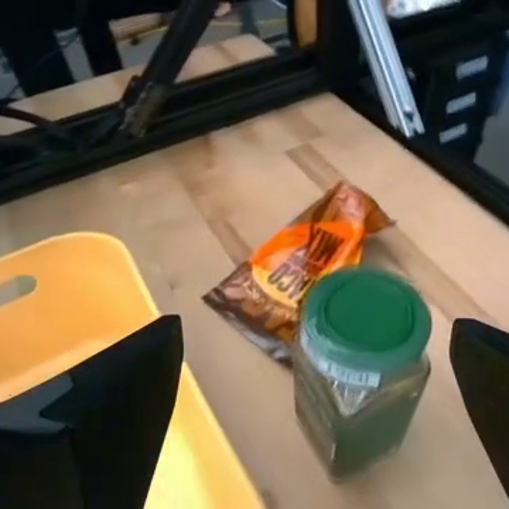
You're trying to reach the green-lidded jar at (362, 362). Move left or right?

right

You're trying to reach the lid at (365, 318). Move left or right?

right

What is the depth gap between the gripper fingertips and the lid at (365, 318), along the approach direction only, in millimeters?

47

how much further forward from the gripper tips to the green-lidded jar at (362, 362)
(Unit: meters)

0.036

